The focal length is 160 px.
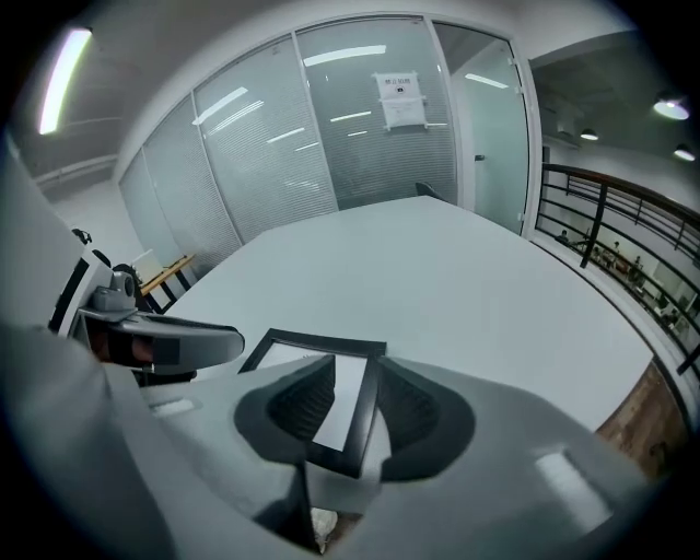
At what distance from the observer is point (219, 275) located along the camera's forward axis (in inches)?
20.23

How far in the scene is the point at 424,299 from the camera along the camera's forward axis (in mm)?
224

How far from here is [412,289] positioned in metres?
0.25

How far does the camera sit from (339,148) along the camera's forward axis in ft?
3.73

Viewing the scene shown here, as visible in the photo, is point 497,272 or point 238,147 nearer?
point 497,272

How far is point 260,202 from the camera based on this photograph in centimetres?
139.2

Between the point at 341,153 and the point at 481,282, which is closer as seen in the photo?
the point at 481,282

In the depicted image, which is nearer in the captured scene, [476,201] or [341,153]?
[341,153]

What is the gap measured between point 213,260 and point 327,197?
169.8 centimetres

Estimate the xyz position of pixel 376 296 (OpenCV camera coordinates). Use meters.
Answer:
(0.039, 0.035, 0.252)

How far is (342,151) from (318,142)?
20.9 cm

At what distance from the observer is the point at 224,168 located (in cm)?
119.2

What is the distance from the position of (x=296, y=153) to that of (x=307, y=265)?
1.29 meters

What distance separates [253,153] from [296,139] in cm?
42.4

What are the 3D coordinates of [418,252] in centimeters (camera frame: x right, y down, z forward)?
(14.3, -4.8, 33.8)

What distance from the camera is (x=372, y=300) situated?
24.7 cm

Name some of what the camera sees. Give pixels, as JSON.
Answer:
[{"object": "glass wall", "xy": [328, 120]}]

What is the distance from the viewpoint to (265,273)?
0.41m
